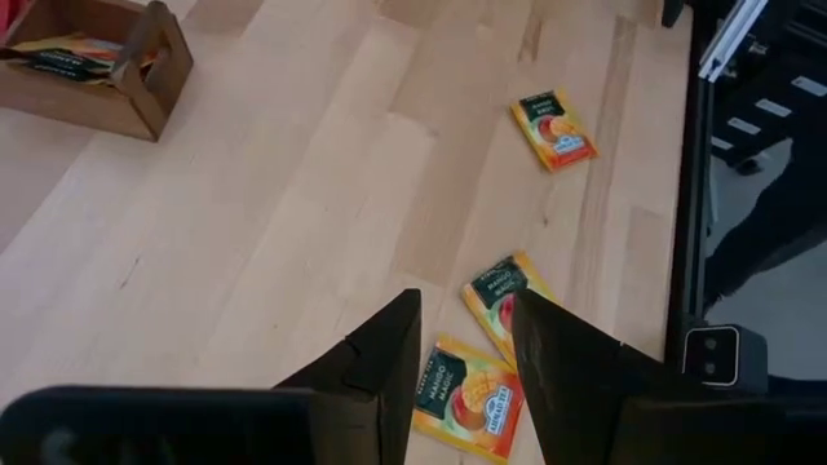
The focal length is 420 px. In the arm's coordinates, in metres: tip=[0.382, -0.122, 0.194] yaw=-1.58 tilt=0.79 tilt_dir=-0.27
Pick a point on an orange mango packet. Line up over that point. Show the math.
Orange mango packet: pixel (469, 389)
Spot straight below the gripper: (361, 374)
Gap right in the image ≈ 0.076 m
Gap up in the image ≈ -0.009 m
Image right, in the arm's axes = (cos(yaw), sin(yaw)) = (cos(-1.58), sin(-1.58)) = (-0.009, -1.000)
Image up, in the arm's axes = (-sin(yaw), cos(yaw)) = (1.000, -0.009)
Move = gap right × image right + gap up × image up = 0.076 × (-0.009, -1.000) + (-0.009) × (1.000, -0.009) = (-0.010, -0.076) m
Target = tip + move = (0.382, -0.122) + (-0.010, -0.076) = (0.372, -0.198) m
Distance to move = √((-0.010)² + (-0.076)²) = 0.077 m
Lined up before the move (within 0.02 m)? 0.077 ≥ 0.02, so no
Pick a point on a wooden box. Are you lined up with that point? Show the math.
Wooden box: pixel (127, 109)
Spot straight below the gripper: (361, 374)
Gap right in the image ≈ -0.168 m
Gap up in the image ≈ 0.158 m
Image right, in the arm's axes = (cos(yaw), sin(yaw)) = (cos(-1.58), sin(-1.58)) = (-0.009, -1.000)
Image up, in the arm's axes = (-sin(yaw), cos(yaw)) = (1.000, -0.009)
Move = gap right × image right + gap up × image up = -0.168 × (-0.009, -1.000) + 0.158 × (1.000, -0.009) = (0.160, 0.167) m
Target = tip + move = (0.382, -0.122) + (0.160, 0.167) = (0.542, 0.045) m
Distance to move = √(0.160² + 0.167²) = 0.231 m
Lined up (within 0.02 m)? 0.231 ≥ 0.02, so no
